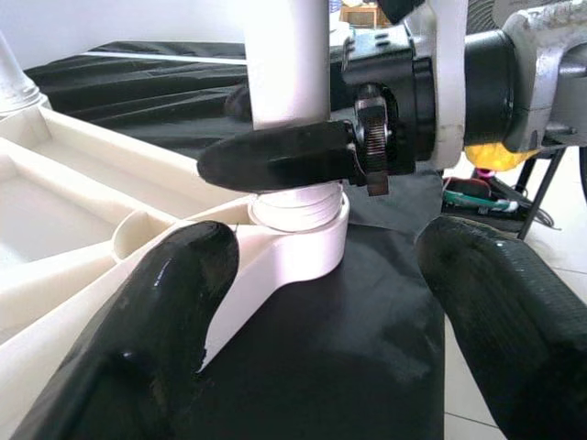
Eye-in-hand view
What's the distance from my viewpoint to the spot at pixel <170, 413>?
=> Maybe 6.4cm.
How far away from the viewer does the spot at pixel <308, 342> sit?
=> The depth is 18.1cm.
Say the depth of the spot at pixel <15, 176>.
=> I'd estimate 26.0cm.
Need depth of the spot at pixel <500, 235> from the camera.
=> Maybe 7.7cm.
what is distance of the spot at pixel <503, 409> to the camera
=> It's roughly 6.8cm from the lens.
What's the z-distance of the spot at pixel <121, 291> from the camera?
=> Somewhere near 6.7cm.
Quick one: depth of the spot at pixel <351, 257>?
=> The spot at pixel <351, 257> sits about 22.6cm away.
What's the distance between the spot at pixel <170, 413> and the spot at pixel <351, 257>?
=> Roughly 17.1cm in a straight line.
